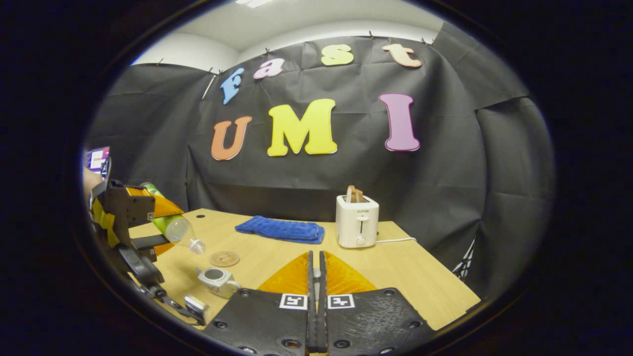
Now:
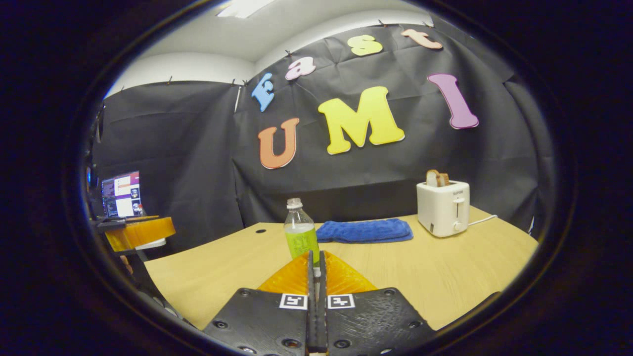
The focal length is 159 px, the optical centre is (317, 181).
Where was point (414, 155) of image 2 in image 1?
[341, 169]
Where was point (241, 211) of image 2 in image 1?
[188, 195]
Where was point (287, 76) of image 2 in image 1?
[255, 74]
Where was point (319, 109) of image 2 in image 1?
[270, 112]
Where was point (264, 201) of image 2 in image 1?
[209, 189]
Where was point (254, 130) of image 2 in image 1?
[213, 121]
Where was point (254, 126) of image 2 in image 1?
[214, 117]
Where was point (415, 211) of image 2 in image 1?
[334, 220]
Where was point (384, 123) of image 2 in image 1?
[322, 135]
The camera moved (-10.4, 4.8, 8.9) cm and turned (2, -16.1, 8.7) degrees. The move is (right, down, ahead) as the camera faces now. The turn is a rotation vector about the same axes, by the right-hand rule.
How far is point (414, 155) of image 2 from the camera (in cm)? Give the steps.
Match in image 1: (341, 169)
Lens distortion: too large to triangulate
Depth by eye ≈ 53.5 cm
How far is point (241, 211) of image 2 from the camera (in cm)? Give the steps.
Match in image 1: (188, 195)
Lens distortion: too large to triangulate
Depth by eye ≈ 106.8 cm
